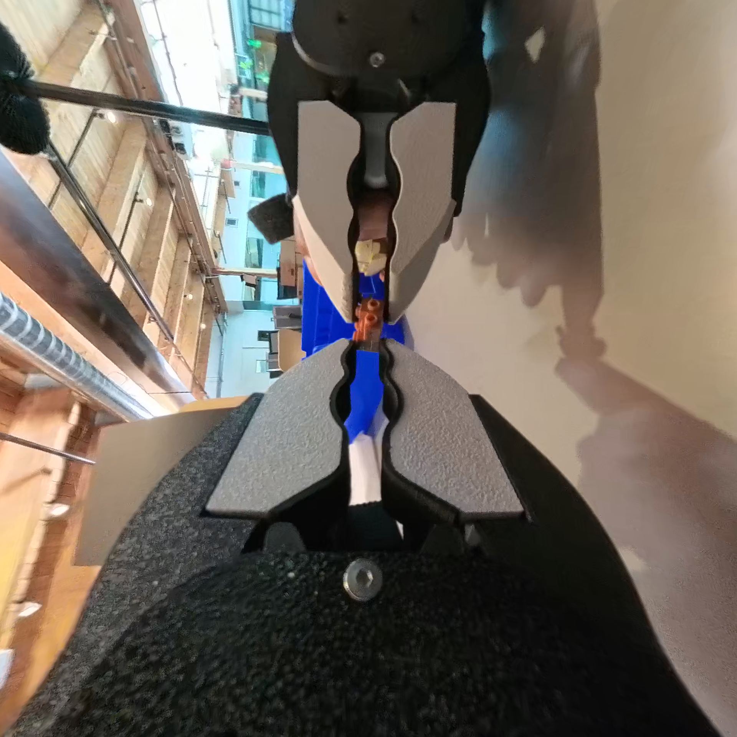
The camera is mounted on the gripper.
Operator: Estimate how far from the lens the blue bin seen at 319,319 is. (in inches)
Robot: 21.8 in
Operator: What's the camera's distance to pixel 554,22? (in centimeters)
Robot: 14.8 cm
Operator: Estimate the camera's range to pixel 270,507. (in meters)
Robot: 0.063 m
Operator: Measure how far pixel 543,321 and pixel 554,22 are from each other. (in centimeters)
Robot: 14.2 cm
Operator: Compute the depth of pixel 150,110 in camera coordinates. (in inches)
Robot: 45.2 in
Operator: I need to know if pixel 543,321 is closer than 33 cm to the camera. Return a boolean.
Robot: True
